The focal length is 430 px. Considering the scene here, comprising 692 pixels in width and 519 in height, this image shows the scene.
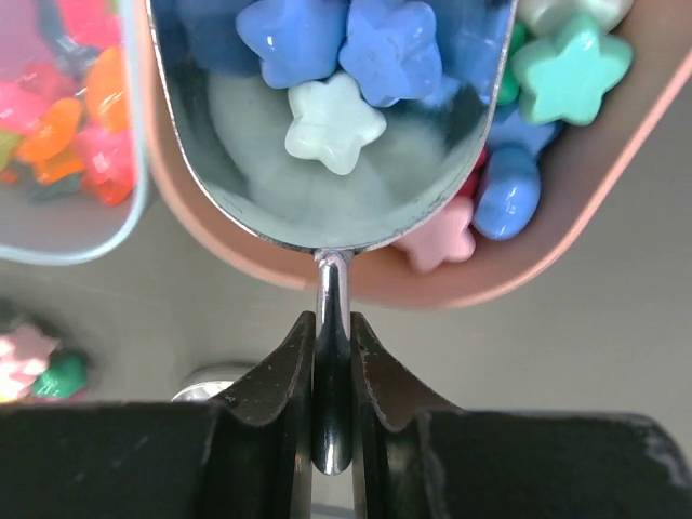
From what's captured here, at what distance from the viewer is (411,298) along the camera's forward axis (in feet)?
0.382

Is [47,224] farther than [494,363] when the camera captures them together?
No

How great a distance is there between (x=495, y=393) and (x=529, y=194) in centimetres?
13.6

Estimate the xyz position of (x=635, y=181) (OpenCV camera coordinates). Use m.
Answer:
(0.092, -0.026, 0.133)

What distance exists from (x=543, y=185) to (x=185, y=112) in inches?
3.35

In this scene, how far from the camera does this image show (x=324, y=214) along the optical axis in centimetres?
9.7

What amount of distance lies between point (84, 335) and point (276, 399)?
0.172m

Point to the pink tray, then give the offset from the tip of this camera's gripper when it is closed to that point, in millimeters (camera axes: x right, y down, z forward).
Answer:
[465, 287], offset (36, -14, -35)

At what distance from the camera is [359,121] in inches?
3.55

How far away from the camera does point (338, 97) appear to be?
0.089 metres

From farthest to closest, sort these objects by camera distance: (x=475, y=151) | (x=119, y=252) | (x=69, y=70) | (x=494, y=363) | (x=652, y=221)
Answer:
(x=494, y=363), (x=119, y=252), (x=652, y=221), (x=69, y=70), (x=475, y=151)

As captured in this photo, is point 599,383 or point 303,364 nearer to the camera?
point 303,364

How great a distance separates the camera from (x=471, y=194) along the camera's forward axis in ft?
0.364

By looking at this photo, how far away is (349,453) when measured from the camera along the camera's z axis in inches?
3.87

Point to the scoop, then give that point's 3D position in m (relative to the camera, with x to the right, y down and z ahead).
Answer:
(250, 163), at (-0.020, -0.021, 0.089)

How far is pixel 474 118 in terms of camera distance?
81 millimetres

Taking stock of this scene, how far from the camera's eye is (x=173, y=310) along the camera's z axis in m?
0.187

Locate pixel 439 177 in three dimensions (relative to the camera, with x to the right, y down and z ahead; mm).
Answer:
(20, -18, 88)

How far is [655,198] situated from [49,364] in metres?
0.262
